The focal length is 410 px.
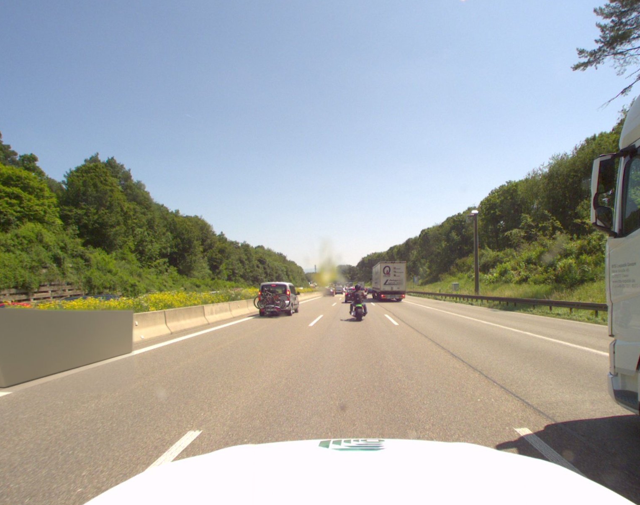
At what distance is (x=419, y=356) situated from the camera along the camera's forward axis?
8.42 meters

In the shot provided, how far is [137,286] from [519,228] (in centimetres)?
4727

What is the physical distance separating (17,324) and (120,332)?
2.51 m

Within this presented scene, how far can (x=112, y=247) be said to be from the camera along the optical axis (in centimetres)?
6182

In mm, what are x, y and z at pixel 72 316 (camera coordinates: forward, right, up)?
(10402, -6074, -1599)

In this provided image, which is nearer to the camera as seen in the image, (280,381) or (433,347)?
(280,381)

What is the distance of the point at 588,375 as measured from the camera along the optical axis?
20.6 feet

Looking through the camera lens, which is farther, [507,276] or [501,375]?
[507,276]

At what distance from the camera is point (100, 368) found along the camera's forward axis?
815cm

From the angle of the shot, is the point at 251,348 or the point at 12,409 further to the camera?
the point at 251,348

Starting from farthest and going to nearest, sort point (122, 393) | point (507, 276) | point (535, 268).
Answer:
point (507, 276)
point (535, 268)
point (122, 393)

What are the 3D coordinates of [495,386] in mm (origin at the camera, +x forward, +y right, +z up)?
(5662, 2600, -1956)

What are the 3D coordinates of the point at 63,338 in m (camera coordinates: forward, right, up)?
(9.03, -5.46, -1.86)

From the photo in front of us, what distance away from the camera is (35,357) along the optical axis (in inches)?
320

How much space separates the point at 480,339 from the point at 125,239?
61927mm

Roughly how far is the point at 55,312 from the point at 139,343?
247 cm

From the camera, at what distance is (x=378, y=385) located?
607 centimetres

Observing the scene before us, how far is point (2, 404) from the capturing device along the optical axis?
5.68 metres

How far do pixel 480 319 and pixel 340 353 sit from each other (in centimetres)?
1104

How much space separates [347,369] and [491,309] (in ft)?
66.4

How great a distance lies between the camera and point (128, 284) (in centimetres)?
5402

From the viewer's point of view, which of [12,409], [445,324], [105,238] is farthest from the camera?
[105,238]

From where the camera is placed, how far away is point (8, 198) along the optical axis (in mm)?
48972
